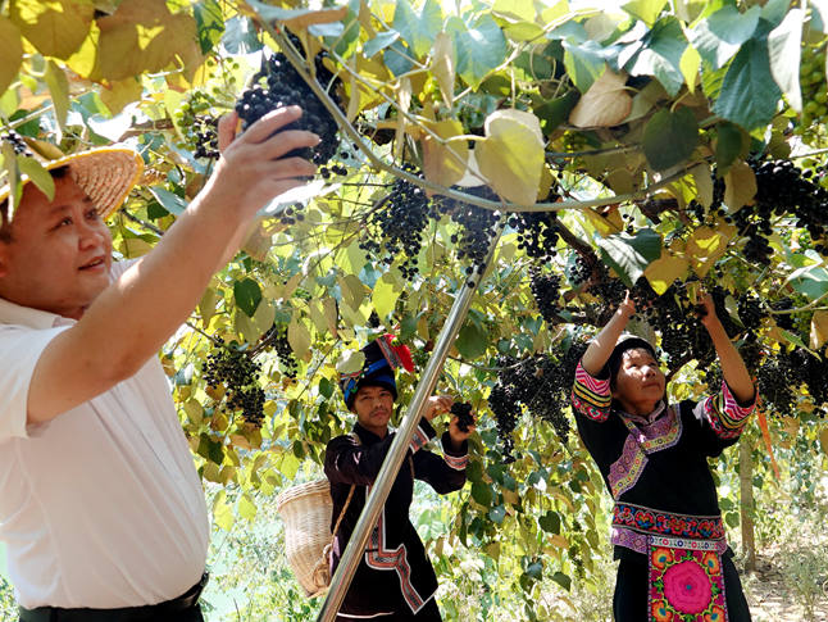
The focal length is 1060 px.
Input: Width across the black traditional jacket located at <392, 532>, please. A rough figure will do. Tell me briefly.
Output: About 56 centimetres, judging by the image.
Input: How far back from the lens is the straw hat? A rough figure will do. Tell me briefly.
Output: Its depth is about 189 centimetres.
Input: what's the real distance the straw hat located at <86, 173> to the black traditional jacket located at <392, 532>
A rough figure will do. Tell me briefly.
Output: Close to 181 centimetres.
